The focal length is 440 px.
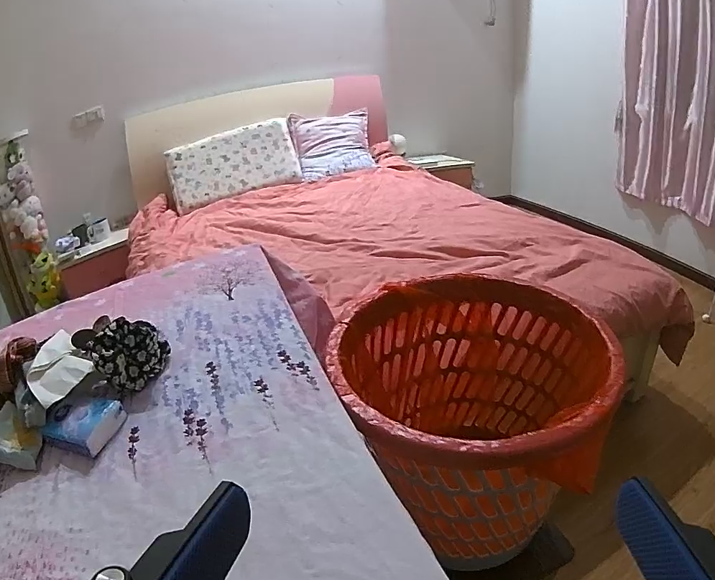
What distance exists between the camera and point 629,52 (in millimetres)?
1893

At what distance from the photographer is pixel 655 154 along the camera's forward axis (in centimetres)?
195.5

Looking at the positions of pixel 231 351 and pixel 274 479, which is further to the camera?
pixel 231 351

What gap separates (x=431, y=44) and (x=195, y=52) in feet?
4.743

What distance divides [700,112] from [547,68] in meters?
1.212

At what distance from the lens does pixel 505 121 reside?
117.15 inches

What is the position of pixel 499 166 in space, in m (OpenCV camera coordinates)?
(1.014, -0.945, 3.100)

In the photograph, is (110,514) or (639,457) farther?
(639,457)

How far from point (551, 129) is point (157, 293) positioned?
2.879 metres

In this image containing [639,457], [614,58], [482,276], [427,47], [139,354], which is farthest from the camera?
[427,47]

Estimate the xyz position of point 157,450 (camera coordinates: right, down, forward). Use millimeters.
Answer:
(-154, 111, 292)

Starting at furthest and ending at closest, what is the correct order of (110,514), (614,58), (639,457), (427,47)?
1. (427,47)
2. (614,58)
3. (639,457)
4. (110,514)

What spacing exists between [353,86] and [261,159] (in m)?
0.724

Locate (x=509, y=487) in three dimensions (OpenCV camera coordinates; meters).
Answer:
(0.111, 0.146, 0.291)

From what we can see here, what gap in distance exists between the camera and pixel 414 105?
2.675 m

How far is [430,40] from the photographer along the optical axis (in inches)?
99.82

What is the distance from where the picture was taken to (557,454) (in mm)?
266

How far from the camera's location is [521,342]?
1.592 feet

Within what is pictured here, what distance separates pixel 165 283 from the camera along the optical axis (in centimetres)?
57.2

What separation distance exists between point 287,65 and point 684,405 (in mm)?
2506

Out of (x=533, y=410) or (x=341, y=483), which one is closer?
(x=341, y=483)

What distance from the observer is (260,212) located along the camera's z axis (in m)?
1.880

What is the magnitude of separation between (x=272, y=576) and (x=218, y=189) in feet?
6.910
